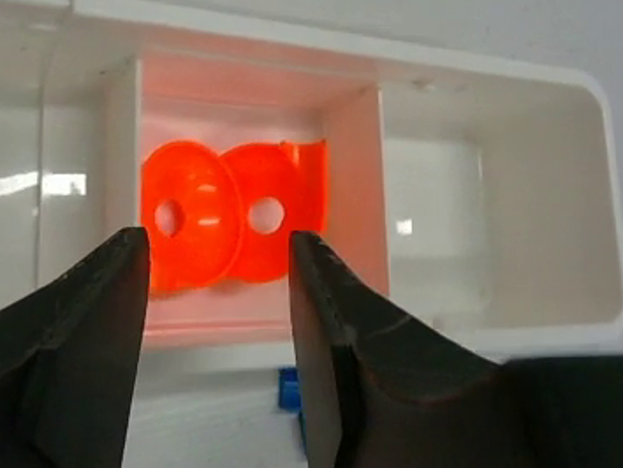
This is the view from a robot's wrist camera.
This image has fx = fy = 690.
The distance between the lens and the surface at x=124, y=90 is 21 cm.
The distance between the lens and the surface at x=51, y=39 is 19 cm.
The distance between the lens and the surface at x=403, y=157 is 29 cm.
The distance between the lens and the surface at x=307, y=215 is 24 cm.
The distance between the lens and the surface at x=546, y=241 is 28 cm.
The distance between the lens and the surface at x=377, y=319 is 10 cm.
